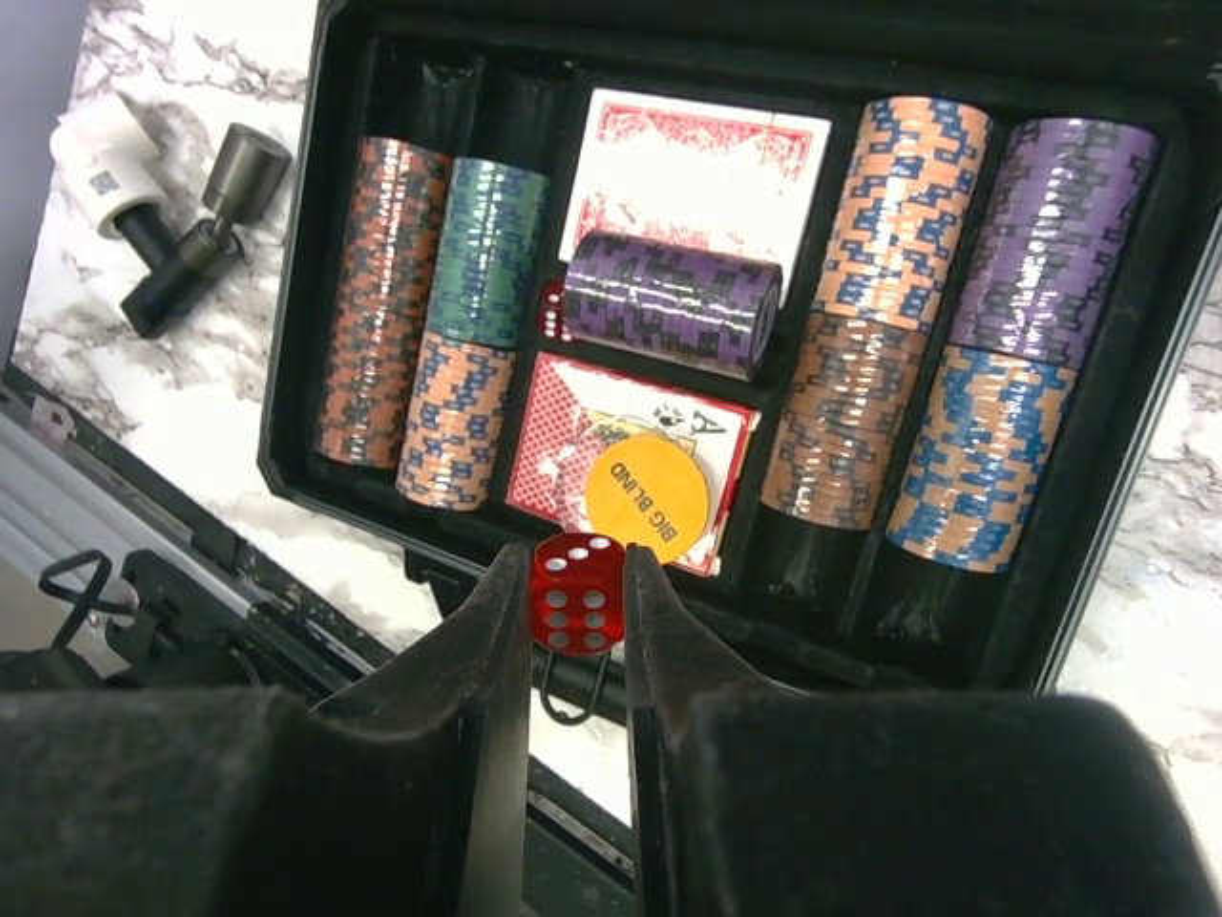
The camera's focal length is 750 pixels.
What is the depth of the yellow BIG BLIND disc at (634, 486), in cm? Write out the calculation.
Physical span ≈ 4.6 cm
Edge pixels: (594, 468), (707, 520)
Span in pixels = √((707 - 594)² + (520 - 468)²) = 124 px
Distance from the camera = focal length × physical span / span in pixels = 750 × 4.6 / 124 = 27.8 cm
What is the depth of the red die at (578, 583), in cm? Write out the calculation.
Physical span ≈ 2.3 cm
Edge pixels: (578, 533), (578, 654)
Span in pixels = 654 - 533 = 121 px
Distance from the camera = focal length × physical span / span in pixels = 750 × 2.3 / 121 = 14.3 cm
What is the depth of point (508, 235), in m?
0.28
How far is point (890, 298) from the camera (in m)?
0.23
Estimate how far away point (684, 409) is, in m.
0.28
